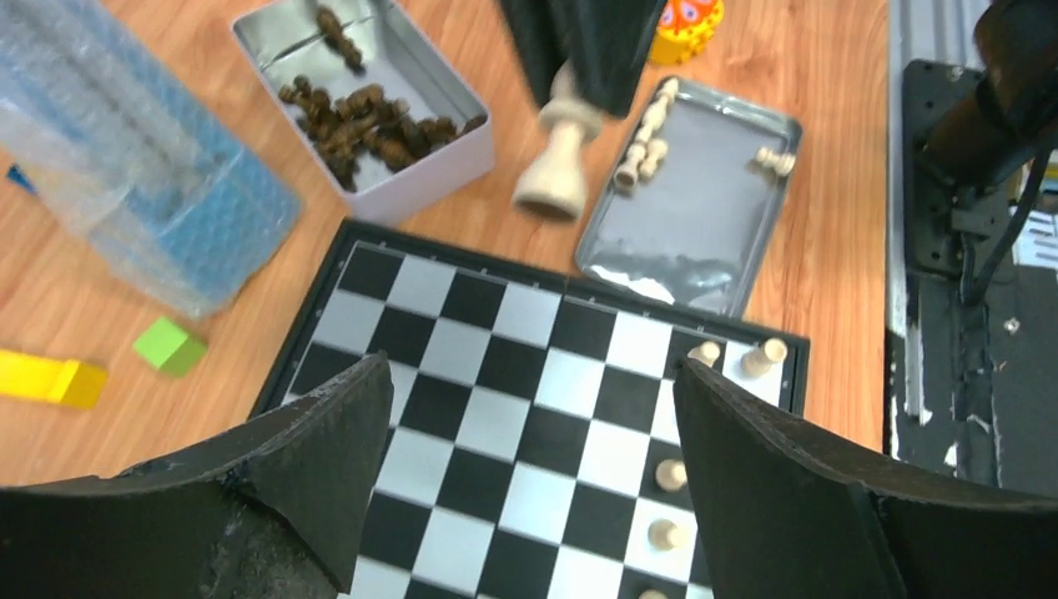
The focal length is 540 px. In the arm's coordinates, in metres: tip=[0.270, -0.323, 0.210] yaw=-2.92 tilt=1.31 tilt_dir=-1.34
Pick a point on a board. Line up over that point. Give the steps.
Board: pixel (519, 499)
Going straight down, the gripper lands at: (545, 458)
Offset right in the image ≈ -0.013 m
Offset up in the image ≈ -0.023 m
Image right, in the arm's axes = (cos(yaw), sin(yaw)) = (cos(-2.92), sin(-2.92)) = (-0.976, -0.220)
Image up, in the arm's axes = (-sin(yaw), cos(yaw)) = (0.220, -0.976)
Move = offset right × image right + offset up × image up = -0.013 × (-0.976, -0.220) + (-0.023) × (0.220, -0.976) = (0.008, 0.025) m
Target = tip + move = (0.270, -0.323) + (0.008, 0.025) = (0.278, -0.298) m
Distance to move = √(0.008² + 0.025²) = 0.026 m
Lined up to begin with (within 0.02 m)? 0.026 ≥ 0.02, so no
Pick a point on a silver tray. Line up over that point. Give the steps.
Silver tray: pixel (674, 242)
Going straight down, the gripper lands at: (545, 458)
Offset right in the image ≈ 0.092 m
Offset up in the image ≈ 0.154 m
Image right, in the arm's axes = (cos(yaw), sin(yaw)) = (cos(-2.92), sin(-2.92)) = (-0.976, -0.220)
Image up, in the arm's axes = (-sin(yaw), cos(yaw)) = (0.220, -0.976)
Move = offset right × image right + offset up × image up = 0.092 × (-0.976, -0.220) + 0.154 × (0.220, -0.976) = (-0.056, -0.171) m
Target = tip + move = (0.270, -0.323) + (-0.056, -0.171) = (0.214, -0.494) m
Distance to move = √((-0.056)² + (-0.171)²) = 0.180 m
Lined up to begin with (within 0.02 m)? 0.180 ≥ 0.02, so no
